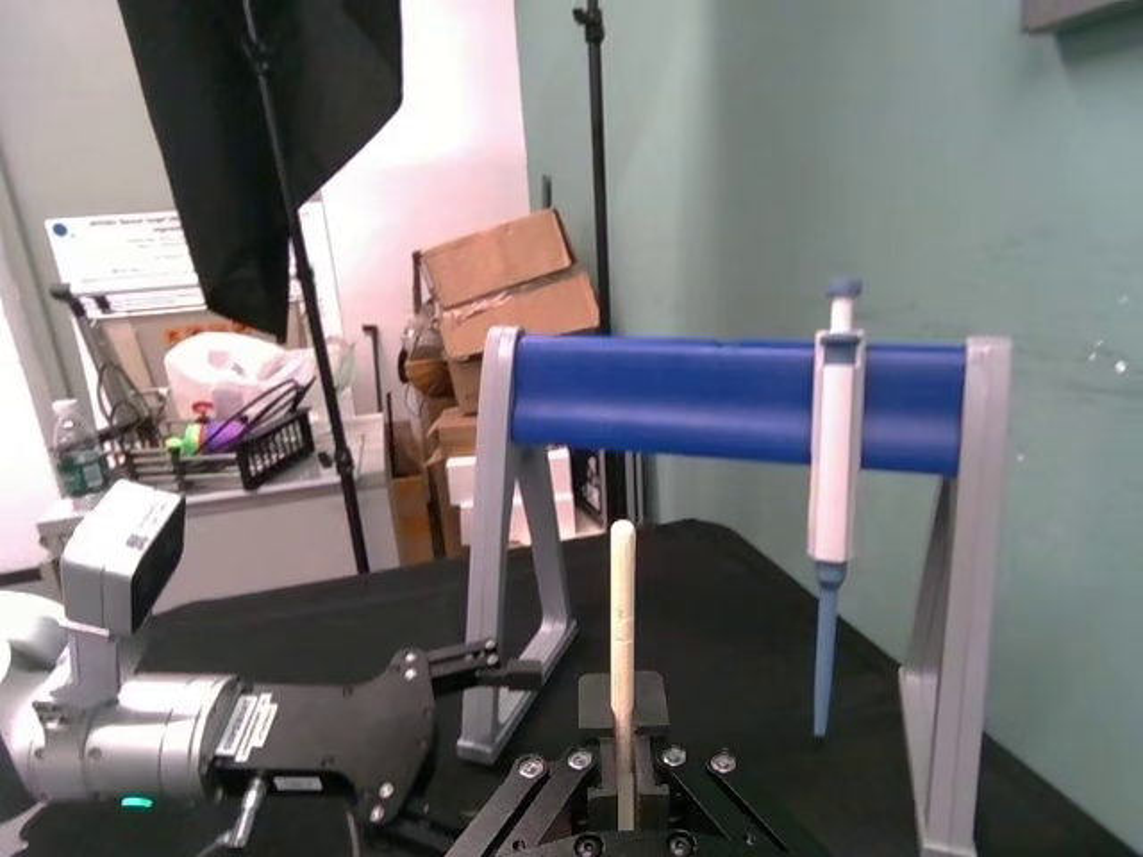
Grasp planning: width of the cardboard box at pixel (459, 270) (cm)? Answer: 14.6 centimetres
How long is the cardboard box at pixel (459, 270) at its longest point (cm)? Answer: 35.9 centimetres
